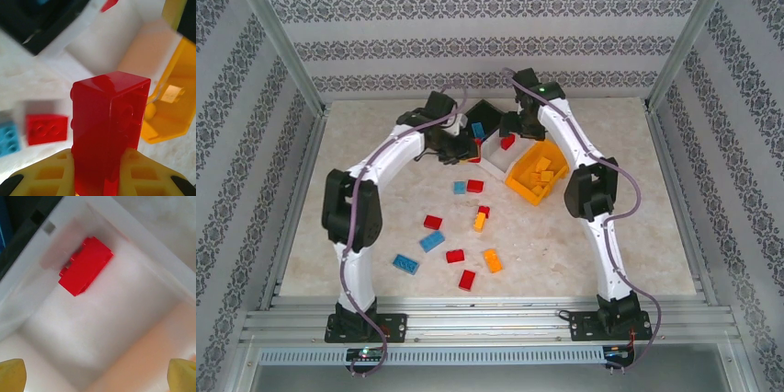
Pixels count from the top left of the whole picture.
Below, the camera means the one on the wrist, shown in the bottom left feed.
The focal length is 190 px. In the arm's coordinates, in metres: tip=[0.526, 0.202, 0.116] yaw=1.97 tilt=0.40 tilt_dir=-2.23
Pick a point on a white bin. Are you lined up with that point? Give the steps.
White bin: at (100, 338)
Going straight down, the gripper lands at: (116, 321)
Gap right in the picture: about -0.016 m
Gap up in the picture: about -0.019 m
Picture right, in the arm's axes = (cos(yaw), sin(yaw)) = (cos(1.97), sin(1.97)) = (-0.389, 0.921)
Picture up, in the arm's axes = (-sin(yaw), cos(yaw)) = (-0.921, -0.389)
Move = gap right * picture right + gap up * picture up = -0.016 * (-0.389, 0.921) + (-0.019) * (-0.921, -0.389) = (0.024, -0.007) m
Target = tip + move = (0.526, 0.202) + (0.024, -0.007) = (0.550, 0.195) m
Distance to move = sqrt(0.024^2 + (-0.007)^2) = 0.025 m
Lined up (within 0.02 m)? 0.025 >= 0.02, so no
